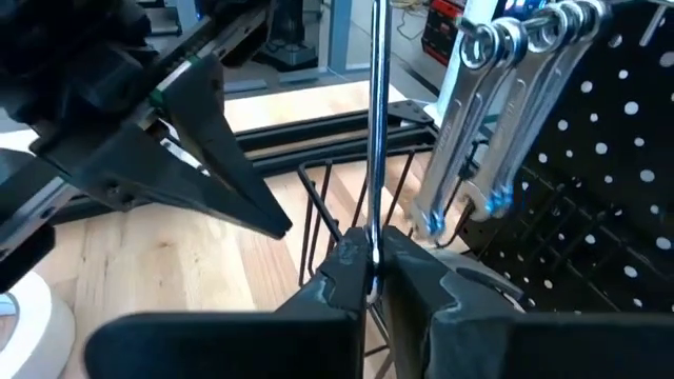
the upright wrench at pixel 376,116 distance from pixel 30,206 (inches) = 5
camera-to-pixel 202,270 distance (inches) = 12
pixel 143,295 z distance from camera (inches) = 11
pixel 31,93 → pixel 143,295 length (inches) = 8
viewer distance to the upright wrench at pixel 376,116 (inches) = 4
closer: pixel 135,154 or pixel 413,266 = pixel 413,266
